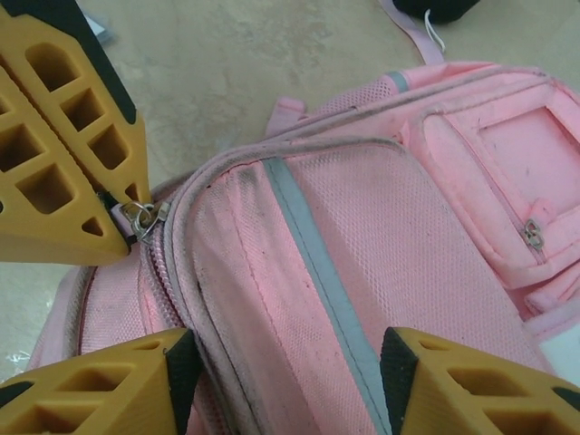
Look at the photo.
### Report the depth value at the spot at [197, 153]. Round it. Answer in a sentence.
Along the camera's viewing axis, the spot at [197, 153] is 29 cm out.

### Which is nearer in depth, the spot at [524, 244] or the spot at [214, 26]? Answer in a sentence.
Checking the spot at [524, 244] against the spot at [214, 26], the one with less depth is the spot at [524, 244].

### Which sits further from the lens, the spot at [15, 178] or the spot at [563, 298]? Answer in a sentence.
Looking at the spot at [563, 298] and the spot at [15, 178], the one further back is the spot at [563, 298].

### Estimate how far from the lens the spot at [546, 250] is. Round it. Answer in a sentence.
From the viewpoint of this photo, the spot at [546, 250] is 20 cm away.

### From where this photo was taken, how far away is the spot at [540, 379]? Round it. Answer in a sentence.
The estimated depth of the spot at [540, 379] from the camera is 7 cm.

### The spot at [197, 153] from the spot at [540, 379], distance? Round it. Answer in a sentence.
The distance of the spot at [197, 153] from the spot at [540, 379] is about 27 cm.

